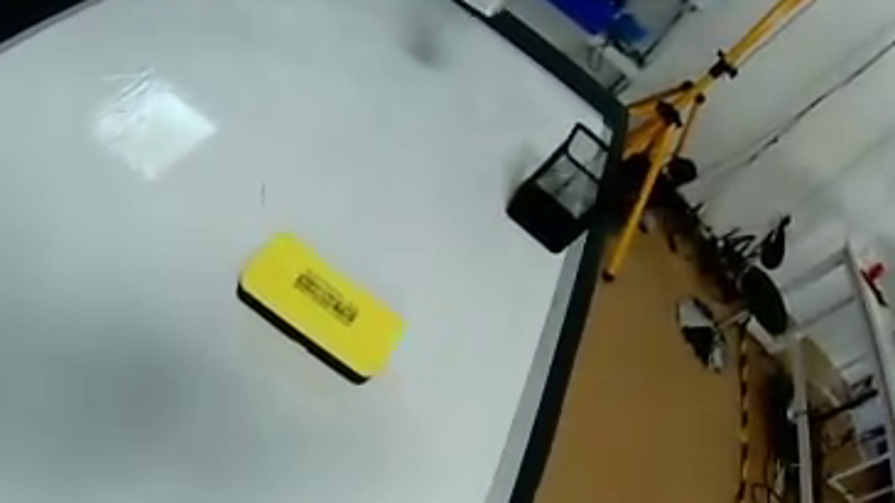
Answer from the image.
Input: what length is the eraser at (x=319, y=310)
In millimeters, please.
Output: 112 millimeters
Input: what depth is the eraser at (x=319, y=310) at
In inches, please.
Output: 12.4 inches
